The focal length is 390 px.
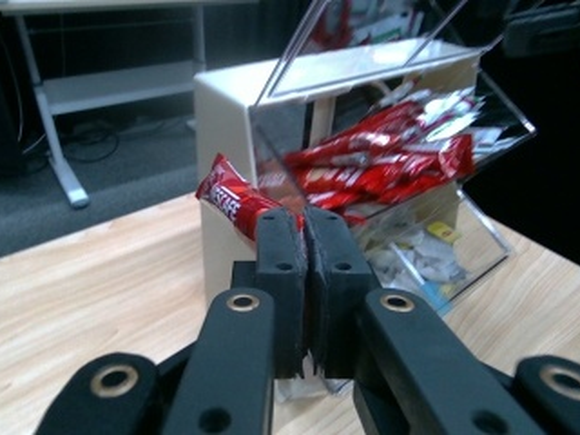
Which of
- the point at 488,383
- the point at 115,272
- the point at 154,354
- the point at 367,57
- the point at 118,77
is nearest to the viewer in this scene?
the point at 488,383

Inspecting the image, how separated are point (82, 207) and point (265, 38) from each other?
134.9 centimetres

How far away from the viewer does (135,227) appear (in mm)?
505

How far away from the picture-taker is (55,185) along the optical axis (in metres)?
1.600

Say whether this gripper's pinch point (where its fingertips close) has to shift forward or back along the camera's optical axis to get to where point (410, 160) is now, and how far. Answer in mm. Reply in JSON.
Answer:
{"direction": "forward", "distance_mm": 141}

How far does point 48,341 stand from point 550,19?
487mm

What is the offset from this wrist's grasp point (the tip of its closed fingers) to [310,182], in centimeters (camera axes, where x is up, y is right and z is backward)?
(2.8, 1.1, -12.9)

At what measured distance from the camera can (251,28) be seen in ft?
6.978

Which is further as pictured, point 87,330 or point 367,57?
point 87,330

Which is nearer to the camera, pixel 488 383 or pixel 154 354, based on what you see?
pixel 488 383

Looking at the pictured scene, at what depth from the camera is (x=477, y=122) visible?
37.7cm

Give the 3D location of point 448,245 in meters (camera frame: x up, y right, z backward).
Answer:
(-0.030, 0.165, -0.426)

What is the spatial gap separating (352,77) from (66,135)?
2079 millimetres

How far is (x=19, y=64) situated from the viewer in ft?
5.186

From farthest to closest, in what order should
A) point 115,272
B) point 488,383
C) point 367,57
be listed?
point 115,272, point 367,57, point 488,383

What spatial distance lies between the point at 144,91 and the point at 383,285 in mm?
1778

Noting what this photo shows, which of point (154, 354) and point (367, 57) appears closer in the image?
point (367, 57)

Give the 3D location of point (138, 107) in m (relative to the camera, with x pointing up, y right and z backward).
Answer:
(0.630, -0.870, -2.180)

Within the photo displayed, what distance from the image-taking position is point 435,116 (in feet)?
1.058

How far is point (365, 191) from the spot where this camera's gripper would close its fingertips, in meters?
0.118

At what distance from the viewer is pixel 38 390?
1.063ft

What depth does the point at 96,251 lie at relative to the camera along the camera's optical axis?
0.463 m

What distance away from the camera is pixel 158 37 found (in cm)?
188.9

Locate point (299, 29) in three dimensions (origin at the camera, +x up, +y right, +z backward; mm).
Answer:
(88, 4, -184)

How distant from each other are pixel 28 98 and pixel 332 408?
193.4cm

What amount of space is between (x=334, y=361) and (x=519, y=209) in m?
0.960

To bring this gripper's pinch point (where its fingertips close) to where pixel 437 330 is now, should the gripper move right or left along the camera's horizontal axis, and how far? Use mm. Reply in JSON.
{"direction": "right", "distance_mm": 23}
